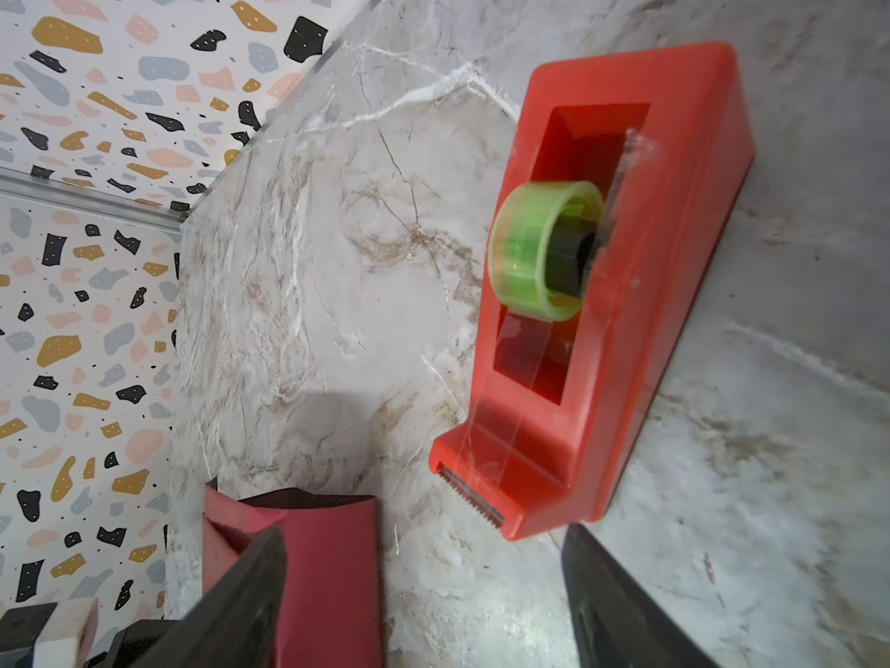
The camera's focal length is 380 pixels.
- What is the up/down distance the TCP must travel in the tool frame to align with the red-orange tape dispenser, in m? No need to be exact.
= up 0.05
- What is the up/down distance the TCP must travel in the tool frame to align with the green roll, in m? No need to be exact.
= up 0.06
- Which way is the green roll, left or right of the gripper jaws?
= right
- Which way should I jog the tool to line it up with the red-orange tape dispenser, left or right?
= right
- Determine if the end effector, advanced 0.02 metres along its pointing direction, would still be short of the green roll. Reply YES or NO.
= YES
